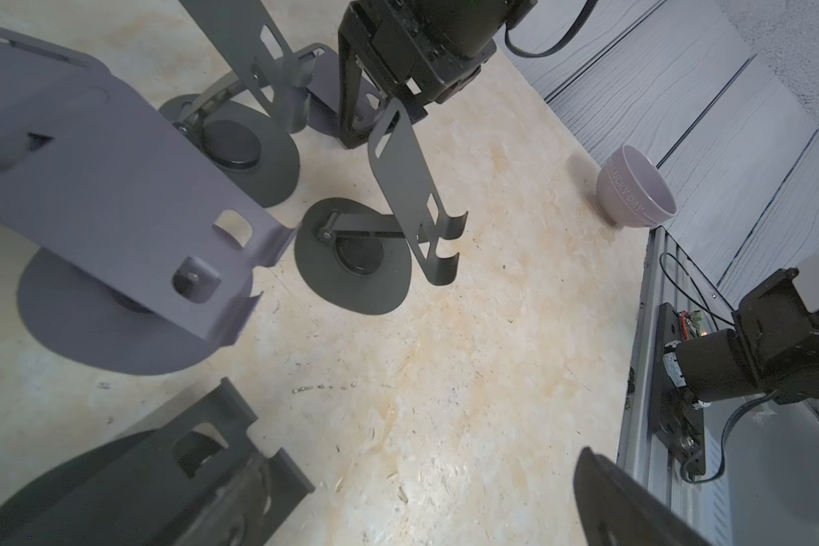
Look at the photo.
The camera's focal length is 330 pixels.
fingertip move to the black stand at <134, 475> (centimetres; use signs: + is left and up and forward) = 10, -2, 1
